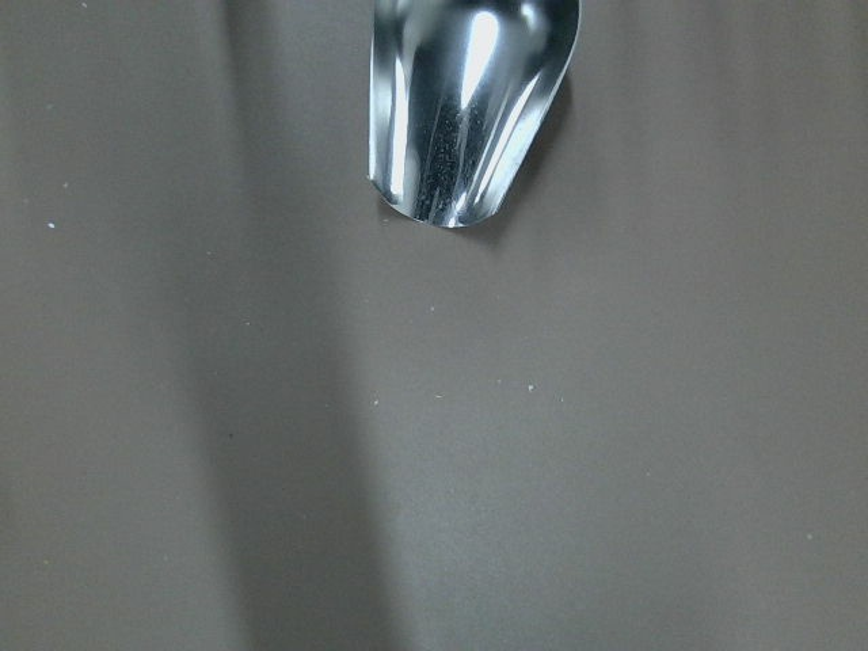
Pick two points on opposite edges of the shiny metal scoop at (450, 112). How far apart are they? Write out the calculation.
Real size ≈ 8.6 cm
Edges: (370, 111), (543, 114)
Size in the image = √((543 − 370)² + (114 − 111)²) = 173 px
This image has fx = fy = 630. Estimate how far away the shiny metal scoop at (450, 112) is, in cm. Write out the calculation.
Distance = focal length × real size / size in the image = 630 × 8.6 / 173 = 31.3 cm
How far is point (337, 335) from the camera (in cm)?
34.2
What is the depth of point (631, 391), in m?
0.341
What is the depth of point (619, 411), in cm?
34.2
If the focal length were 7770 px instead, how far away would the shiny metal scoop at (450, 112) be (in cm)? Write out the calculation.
Distance = focal length × real size / size in the image = 7770 × 8.6 / 173 = 386.3 cm
